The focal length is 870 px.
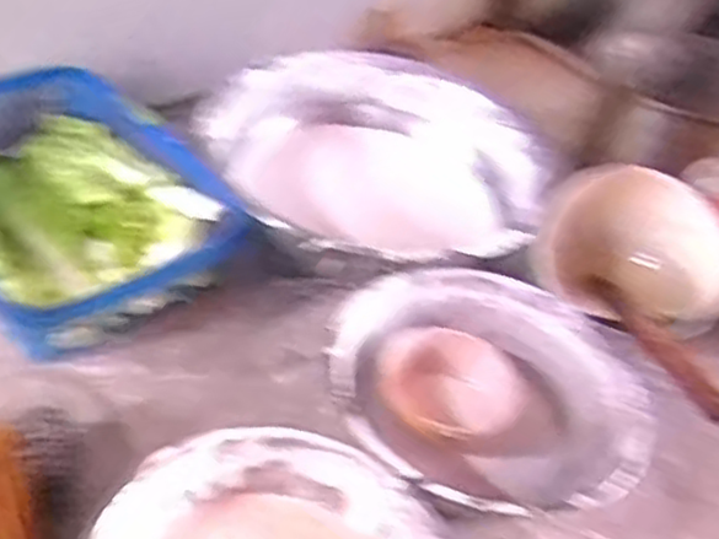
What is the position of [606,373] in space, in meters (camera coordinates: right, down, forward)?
(0.209, 0.089, 0.781)

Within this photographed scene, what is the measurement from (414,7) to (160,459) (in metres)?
0.85

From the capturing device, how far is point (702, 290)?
87.9cm

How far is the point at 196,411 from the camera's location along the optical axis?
29.52 inches

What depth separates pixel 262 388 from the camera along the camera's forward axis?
776mm

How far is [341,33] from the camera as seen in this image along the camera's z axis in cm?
121.2

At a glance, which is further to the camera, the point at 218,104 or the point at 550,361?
the point at 218,104

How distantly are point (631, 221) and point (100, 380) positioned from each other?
1.705 feet

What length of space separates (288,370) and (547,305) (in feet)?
0.80

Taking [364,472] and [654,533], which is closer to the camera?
[364,472]

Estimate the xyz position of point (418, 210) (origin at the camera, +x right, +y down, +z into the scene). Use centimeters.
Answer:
(6.2, -6.3, 95.0)

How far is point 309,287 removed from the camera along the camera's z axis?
86.3cm

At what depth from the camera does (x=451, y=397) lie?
0.77 meters

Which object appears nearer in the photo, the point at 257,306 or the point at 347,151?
the point at 257,306

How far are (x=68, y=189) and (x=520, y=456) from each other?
0.49 meters

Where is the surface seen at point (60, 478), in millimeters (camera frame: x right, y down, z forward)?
(-223, 156, 632)

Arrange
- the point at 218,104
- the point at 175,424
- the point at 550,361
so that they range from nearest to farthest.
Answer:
the point at 175,424 < the point at 550,361 < the point at 218,104

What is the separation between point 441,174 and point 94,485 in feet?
1.76

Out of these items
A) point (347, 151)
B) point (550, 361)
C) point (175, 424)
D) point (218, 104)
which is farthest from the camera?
point (347, 151)

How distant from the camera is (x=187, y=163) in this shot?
0.86m

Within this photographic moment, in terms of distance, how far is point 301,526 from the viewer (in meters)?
0.65

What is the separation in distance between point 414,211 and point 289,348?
9.01 inches

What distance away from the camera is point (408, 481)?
63.9cm
